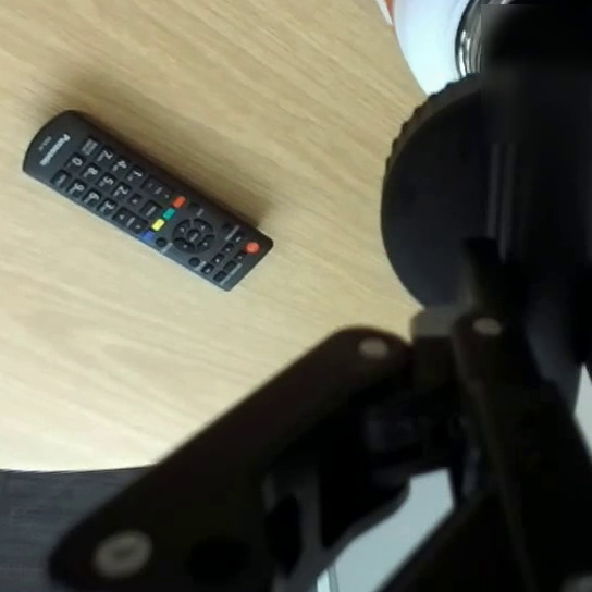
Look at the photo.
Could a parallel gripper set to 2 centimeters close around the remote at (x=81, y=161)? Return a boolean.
false

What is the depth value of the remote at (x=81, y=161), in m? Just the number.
0.471

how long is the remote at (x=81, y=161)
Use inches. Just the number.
6.2

